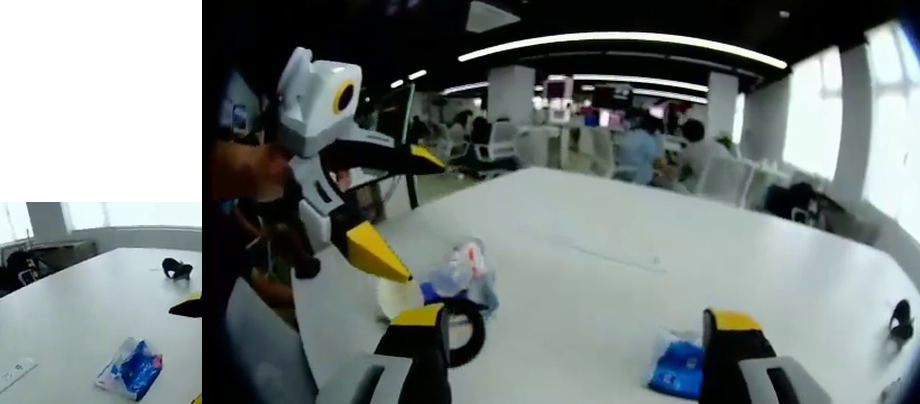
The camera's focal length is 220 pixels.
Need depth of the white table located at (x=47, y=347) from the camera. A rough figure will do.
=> 57 centimeters
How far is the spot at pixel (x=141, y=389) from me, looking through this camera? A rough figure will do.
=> 39 centimeters
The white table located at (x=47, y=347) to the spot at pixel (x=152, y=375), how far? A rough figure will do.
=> 29 centimeters
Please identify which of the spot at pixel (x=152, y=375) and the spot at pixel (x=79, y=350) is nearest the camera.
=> the spot at pixel (x=152, y=375)
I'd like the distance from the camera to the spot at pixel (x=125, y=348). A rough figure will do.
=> 45 centimeters
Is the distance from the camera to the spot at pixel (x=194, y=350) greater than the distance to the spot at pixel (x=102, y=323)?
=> no
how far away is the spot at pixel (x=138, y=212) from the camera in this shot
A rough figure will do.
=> 232 centimeters
